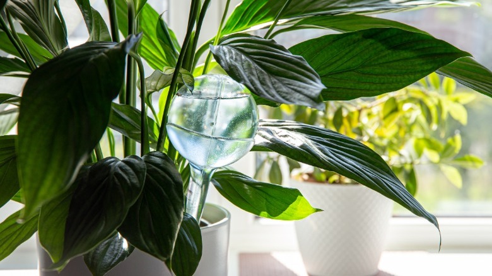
Find the true width of the glass watering globe. Round it. Reply in plain English.
=> About 8 cm.
What's the depth of the glass watering globe in this frame? Round it. Reply in plain English.
=> I'd estimate 75 cm.
